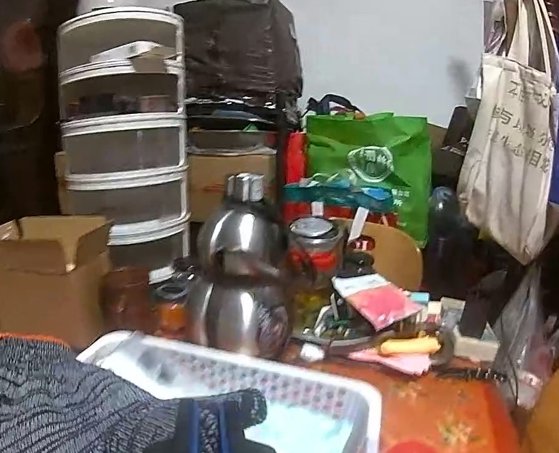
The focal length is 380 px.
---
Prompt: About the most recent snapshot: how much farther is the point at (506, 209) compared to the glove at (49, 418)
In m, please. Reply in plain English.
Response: Approximately 0.557 m.

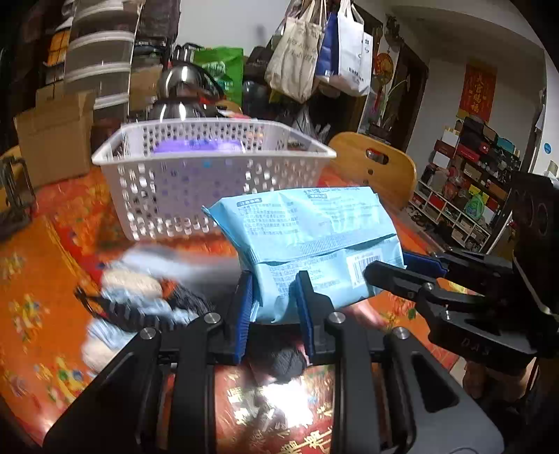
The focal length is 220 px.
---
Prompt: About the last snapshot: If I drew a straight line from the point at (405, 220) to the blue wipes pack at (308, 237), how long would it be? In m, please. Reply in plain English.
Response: Around 0.411 m.

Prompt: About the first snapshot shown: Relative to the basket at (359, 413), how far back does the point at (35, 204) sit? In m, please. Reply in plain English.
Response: My estimate is 0.783 m.

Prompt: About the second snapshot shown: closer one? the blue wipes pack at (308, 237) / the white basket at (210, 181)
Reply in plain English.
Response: The blue wipes pack.

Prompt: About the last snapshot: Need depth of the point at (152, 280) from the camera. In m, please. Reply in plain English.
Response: About 0.148 m.

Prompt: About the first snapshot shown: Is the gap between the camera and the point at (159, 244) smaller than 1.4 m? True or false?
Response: true

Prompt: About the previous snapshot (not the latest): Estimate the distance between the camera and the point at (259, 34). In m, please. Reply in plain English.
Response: The depth is 0.982 m.

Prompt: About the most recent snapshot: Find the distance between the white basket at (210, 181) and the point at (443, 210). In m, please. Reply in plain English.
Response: Best guess: 2.810 m.

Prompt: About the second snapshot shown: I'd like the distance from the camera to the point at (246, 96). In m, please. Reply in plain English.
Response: It's about 1.083 m away.

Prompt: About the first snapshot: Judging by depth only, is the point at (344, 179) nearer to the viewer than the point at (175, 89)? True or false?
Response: false

